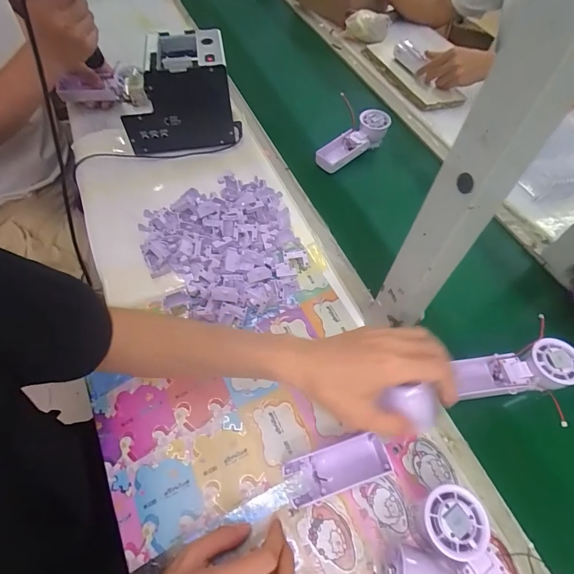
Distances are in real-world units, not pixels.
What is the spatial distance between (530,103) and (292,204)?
42.6 centimetres

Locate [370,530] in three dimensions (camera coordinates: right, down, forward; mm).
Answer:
(84, 247, 377)

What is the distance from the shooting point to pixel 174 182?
660mm

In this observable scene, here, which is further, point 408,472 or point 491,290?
point 491,290

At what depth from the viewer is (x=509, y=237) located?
0.630 metres

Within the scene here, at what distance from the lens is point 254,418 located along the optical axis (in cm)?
43.0

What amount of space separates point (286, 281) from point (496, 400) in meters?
0.336

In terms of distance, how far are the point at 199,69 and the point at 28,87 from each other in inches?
9.58

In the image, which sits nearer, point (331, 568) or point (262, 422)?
point (331, 568)

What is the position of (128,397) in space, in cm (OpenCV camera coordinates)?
(-18.8, 13.1, 44.2)

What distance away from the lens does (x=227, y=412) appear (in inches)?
17.02

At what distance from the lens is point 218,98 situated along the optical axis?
632 mm

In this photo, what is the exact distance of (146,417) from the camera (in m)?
0.425

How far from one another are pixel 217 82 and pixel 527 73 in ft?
1.700

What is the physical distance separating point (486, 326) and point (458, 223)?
47.4 centimetres

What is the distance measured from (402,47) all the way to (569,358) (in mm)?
789

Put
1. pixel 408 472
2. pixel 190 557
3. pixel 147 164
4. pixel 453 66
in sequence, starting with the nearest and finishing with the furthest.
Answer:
pixel 190 557 < pixel 408 472 < pixel 147 164 < pixel 453 66

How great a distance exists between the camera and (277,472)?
1.309ft

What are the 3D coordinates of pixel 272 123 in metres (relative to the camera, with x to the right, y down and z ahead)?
(-0.040, -0.457, 1.040)

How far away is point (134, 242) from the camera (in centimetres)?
65.1

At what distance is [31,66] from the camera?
0.499m

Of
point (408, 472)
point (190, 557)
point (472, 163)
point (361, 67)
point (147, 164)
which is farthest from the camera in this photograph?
point (361, 67)
